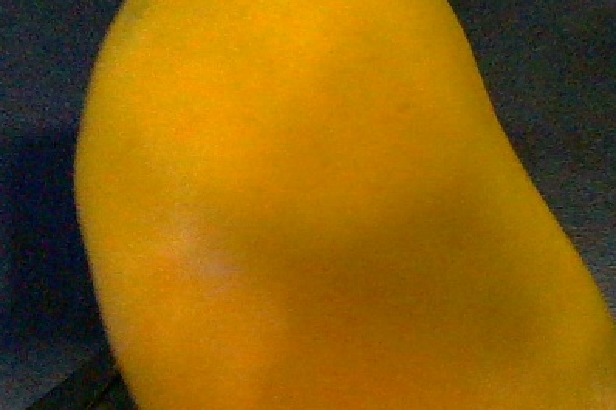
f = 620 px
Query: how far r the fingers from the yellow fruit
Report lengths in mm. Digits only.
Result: 32
